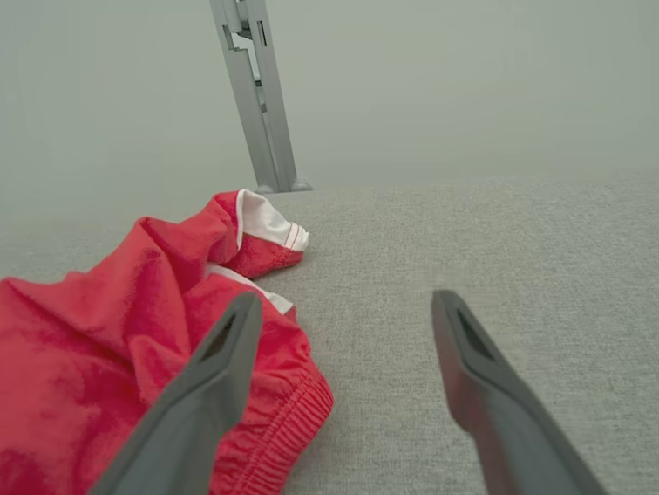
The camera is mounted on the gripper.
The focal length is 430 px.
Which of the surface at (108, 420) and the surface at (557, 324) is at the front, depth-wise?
The surface at (108, 420).

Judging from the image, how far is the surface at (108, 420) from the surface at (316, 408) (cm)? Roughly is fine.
8 centimeters.

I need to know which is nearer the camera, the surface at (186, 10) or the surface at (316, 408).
The surface at (316, 408).

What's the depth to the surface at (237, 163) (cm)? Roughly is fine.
79 centimeters.

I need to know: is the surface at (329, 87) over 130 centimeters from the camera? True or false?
False.

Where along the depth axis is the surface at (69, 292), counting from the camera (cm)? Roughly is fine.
19 centimeters.

